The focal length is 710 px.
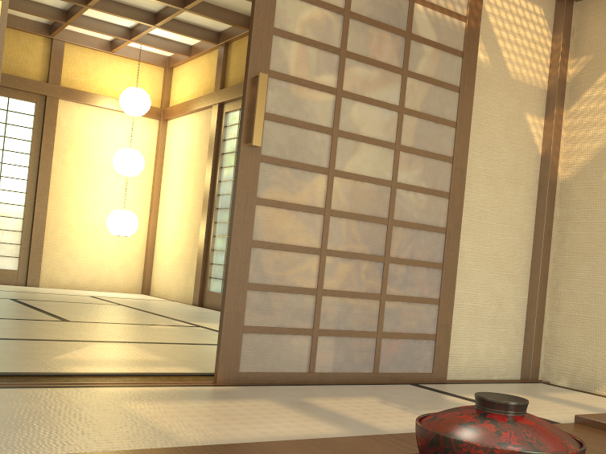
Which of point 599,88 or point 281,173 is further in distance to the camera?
point 599,88

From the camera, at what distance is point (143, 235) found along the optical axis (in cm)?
903

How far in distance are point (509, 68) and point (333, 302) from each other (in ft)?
5.83

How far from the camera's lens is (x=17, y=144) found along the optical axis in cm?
820

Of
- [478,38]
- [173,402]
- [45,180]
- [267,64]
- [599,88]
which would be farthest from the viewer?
[45,180]

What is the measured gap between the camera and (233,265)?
9.61 feet

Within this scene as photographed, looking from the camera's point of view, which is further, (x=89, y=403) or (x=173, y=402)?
(x=173, y=402)

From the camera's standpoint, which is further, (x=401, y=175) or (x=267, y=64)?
(x=401, y=175)

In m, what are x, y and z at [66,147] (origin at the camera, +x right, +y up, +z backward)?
(-2.80, 0.94, -8.49)

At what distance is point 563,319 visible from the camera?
4037mm

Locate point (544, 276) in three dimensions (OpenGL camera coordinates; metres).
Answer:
(1.39, -0.29, -4.11)

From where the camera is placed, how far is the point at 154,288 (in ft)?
29.2

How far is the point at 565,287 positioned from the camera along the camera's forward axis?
13.3 ft

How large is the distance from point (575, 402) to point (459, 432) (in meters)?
3.27

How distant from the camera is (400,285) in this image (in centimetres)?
345

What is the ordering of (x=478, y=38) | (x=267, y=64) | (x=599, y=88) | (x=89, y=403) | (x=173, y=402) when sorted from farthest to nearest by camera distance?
1. (x=599, y=88)
2. (x=478, y=38)
3. (x=267, y=64)
4. (x=173, y=402)
5. (x=89, y=403)

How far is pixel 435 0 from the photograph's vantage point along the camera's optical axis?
11.7ft

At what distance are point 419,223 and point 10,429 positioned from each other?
220cm

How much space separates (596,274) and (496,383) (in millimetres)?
830

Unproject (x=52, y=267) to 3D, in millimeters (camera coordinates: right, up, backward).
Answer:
(-2951, -485, -8397)

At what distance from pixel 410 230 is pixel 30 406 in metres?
1.97

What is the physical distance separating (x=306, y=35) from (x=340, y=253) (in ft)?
3.18

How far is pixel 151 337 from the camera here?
4.32 m
